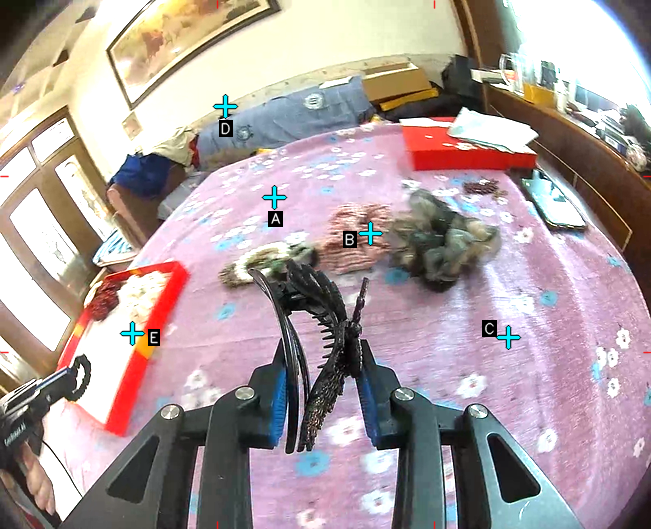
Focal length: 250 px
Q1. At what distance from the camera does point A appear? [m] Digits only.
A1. 0.423

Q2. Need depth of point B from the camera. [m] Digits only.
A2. 0.234

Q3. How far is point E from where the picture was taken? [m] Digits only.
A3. 0.283

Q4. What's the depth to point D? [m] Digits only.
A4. 1.603

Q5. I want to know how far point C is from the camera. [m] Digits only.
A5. 0.154

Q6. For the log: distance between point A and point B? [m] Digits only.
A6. 0.252

